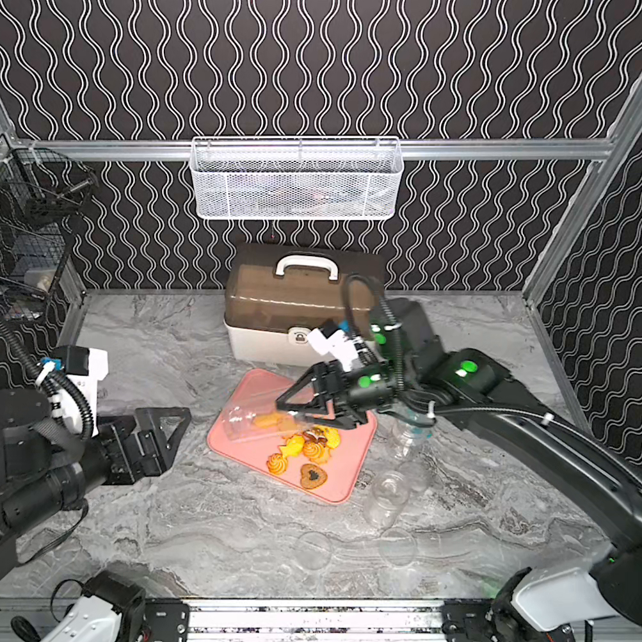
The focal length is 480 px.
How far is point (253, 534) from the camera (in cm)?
85.3
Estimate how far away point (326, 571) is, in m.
0.81
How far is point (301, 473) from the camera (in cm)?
91.7
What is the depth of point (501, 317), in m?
1.19
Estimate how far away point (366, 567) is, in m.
0.82
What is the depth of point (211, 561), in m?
0.82
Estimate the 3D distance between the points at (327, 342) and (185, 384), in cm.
48.4
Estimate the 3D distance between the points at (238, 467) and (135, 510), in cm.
20.4
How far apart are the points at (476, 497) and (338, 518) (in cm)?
26.6
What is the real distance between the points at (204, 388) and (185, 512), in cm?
27.2
